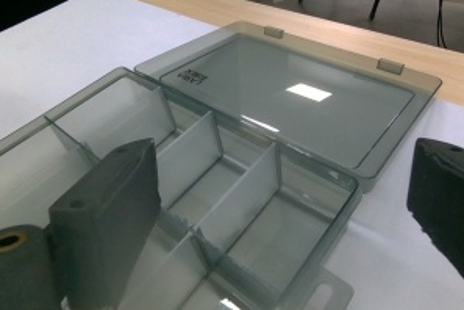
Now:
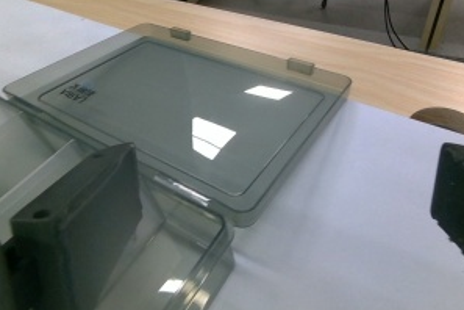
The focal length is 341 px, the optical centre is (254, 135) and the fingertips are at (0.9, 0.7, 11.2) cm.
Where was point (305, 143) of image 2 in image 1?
[403, 132]
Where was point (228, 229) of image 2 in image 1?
[358, 192]
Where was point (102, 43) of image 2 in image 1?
[203, 36]
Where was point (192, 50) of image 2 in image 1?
[285, 47]
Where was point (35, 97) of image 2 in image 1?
[157, 78]
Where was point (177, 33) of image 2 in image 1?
[270, 31]
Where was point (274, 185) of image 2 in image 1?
[385, 162]
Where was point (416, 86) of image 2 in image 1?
out of view
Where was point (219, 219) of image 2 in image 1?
[352, 182]
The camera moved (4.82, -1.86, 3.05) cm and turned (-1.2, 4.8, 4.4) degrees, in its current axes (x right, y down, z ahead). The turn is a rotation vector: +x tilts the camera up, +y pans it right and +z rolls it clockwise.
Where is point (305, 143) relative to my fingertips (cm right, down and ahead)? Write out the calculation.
Match in image 1: (403, 132)
Lens distortion: small
With the camera's turn undone = (403, 132) rotated by (1.2, -4.8, -4.4) degrees = (369, 115)
Parallax in x = 369 − 305 = 64 px
Pixels from centre = 369 − 254 = 115 px
Depth = (focal length × move right − pixels from centre × move ahead) / parallax = (341 × 4.82 − 115 × 3.05) / 64 = (1643.62 − 350.75) / 64 = 1292.87 / 64 = 20.2 cm
Right of the camera = (x − centre x) × depth / focal length = (305 − 254) × 20.2 / 341 = 3.0 cm
Down from the camera = (y − centre y) × depth / focal length = (143 − 135) × 20.2 / 341 = 0.5 cm
From the fingertips = (right, down, depth) − fingertips = (3.0, 0.5, 20.2) − (0.9, 0.7, 11.2) = (2.1, -0.2, 9.0) cm
Would the fingertips close on that exact spot? no
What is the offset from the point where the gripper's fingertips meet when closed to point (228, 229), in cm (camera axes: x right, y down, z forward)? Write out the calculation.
Match in image 1: (358, 192)
Lens distortion: small
With the camera's turn undone = (358, 192) rotated by (1.2, -4.8, -4.4) degrees = (331, 177)
Parallax in x = 331 − 228 = 103 px
Pixels from centre = 331 − 254 = 77 px
Depth = (focal length × move right − pixels from centre × move ahead) / parallax = (341 × 4.82 − 77 × 3.05) / 103 = (1643.62 − 234.85) / 103 = 1408.77 / 103 = 13.7 cm
Right of the camera = (x − centre x) × depth / focal length = (228 − 254) × 13.7 / 341 = -1.0 cm
Down from the camera = (y − centre y) × depth / focal length = (229 − 135) × 13.7 / 341 = 3.8 cm
From the fingertips = (right, down, depth) − fingertips = (-1.0, 3.8, 13.7) − (0.9, 0.7, 11.2) = (-1.9, 3.1, 2.5) cm
Would the fingertips close on that exact spot? no
